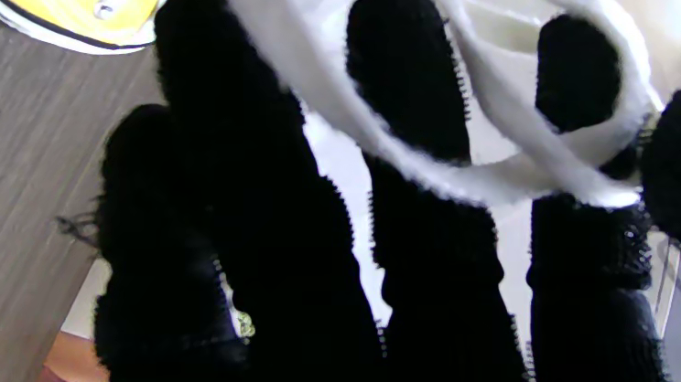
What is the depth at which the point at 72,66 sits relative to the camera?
304 mm

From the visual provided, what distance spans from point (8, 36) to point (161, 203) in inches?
7.25

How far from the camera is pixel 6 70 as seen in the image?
0.809 feet

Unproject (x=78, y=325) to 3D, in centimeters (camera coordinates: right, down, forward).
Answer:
(-21.4, 11.0, 46.4)

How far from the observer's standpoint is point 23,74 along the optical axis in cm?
26.1

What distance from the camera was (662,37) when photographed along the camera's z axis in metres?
0.537

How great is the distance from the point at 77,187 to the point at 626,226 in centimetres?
38.5

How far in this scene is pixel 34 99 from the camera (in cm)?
28.1

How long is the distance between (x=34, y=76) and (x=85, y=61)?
0.049 m

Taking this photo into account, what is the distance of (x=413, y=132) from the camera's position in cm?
8.5

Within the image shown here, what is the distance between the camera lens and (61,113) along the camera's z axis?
1.039ft

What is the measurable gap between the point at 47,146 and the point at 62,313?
0.200 metres

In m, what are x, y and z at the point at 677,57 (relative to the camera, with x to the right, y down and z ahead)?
(0.402, -0.159, 0.532)

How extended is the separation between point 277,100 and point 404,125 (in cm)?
2.4

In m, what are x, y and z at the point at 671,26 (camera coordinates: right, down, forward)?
(0.402, -0.198, 0.539)

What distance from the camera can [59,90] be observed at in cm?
30.1

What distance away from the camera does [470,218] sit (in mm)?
91
